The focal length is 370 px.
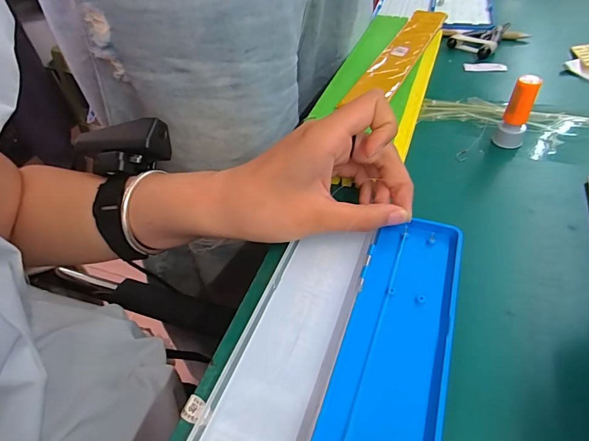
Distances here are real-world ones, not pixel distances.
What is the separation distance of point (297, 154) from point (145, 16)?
0.515ft

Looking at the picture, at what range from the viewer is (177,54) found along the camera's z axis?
11.25 inches

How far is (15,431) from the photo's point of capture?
202 millimetres

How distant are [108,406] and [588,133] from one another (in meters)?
0.464

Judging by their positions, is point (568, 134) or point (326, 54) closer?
point (568, 134)

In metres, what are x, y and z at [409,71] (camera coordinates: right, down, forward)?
(0.120, -0.156, 0.391)

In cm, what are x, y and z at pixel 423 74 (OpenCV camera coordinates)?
(14.1, -15.9, 40.8)

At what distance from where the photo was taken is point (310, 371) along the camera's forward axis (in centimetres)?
20.2

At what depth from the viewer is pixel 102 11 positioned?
27.6 centimetres

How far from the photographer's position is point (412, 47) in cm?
42.6

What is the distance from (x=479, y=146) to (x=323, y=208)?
7.54 inches

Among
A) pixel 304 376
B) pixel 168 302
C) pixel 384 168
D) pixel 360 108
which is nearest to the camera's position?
pixel 304 376

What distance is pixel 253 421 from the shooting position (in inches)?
7.38

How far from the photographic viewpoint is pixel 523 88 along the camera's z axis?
300mm

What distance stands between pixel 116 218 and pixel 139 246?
0.087 ft

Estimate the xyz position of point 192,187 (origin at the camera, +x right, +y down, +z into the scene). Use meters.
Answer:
(-0.071, -0.023, 0.261)

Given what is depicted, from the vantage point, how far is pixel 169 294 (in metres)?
0.412

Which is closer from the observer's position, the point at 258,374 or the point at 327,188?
the point at 258,374

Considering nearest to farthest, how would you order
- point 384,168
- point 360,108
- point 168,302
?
point 360,108 < point 384,168 < point 168,302

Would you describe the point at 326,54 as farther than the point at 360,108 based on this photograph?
Yes

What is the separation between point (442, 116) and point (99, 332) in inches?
14.69

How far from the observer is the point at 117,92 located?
0.337 metres

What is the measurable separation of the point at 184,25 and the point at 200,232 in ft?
0.494
